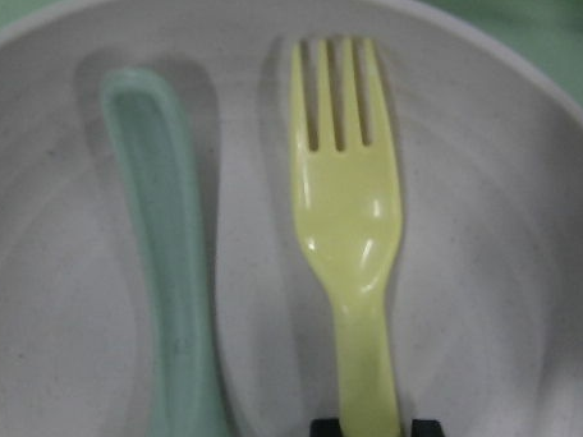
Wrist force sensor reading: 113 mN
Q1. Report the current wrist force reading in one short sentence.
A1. The wrist force sensor reads 113 mN.

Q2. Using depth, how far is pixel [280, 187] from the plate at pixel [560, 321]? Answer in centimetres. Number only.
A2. 7.7

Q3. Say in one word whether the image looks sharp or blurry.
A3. Blurry

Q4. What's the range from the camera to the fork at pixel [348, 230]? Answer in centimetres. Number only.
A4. 14.0

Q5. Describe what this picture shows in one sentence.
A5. A yellow fork and a green utensil with only its handle in view lie in a pale round dish on a green surface, with dark gripper tips at the bottom edge around the fork's handle.

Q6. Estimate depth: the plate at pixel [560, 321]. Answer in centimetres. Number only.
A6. 14.4

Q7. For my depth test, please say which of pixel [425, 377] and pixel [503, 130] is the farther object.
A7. pixel [425, 377]

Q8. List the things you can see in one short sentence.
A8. I can see a yellow fork, a green utensil handle, a pale round dish and the dark tips of a gripper.

